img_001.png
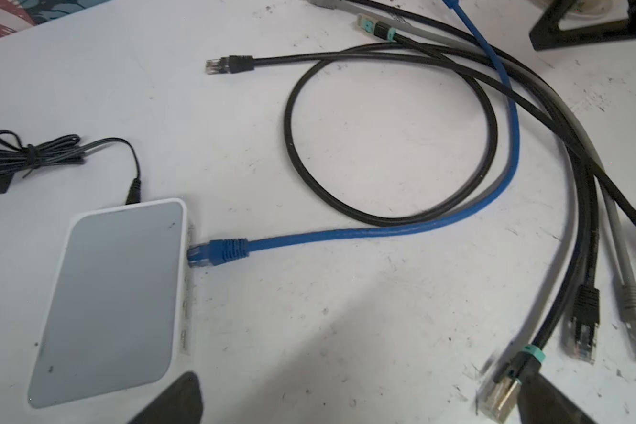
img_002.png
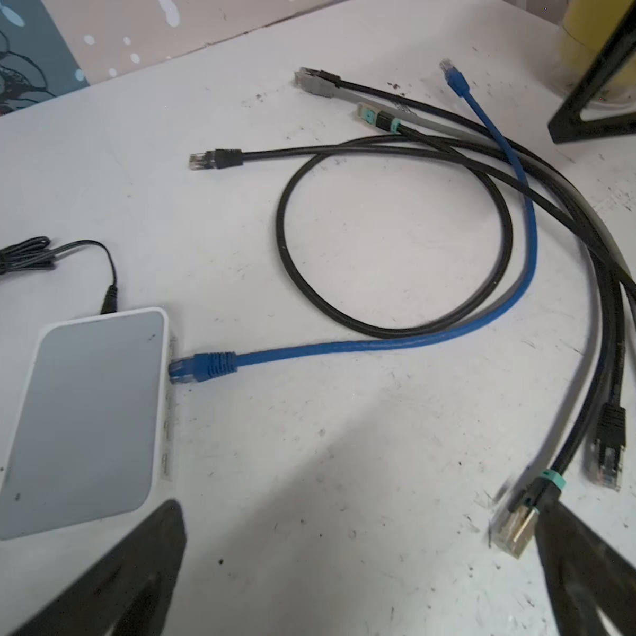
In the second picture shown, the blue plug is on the left.
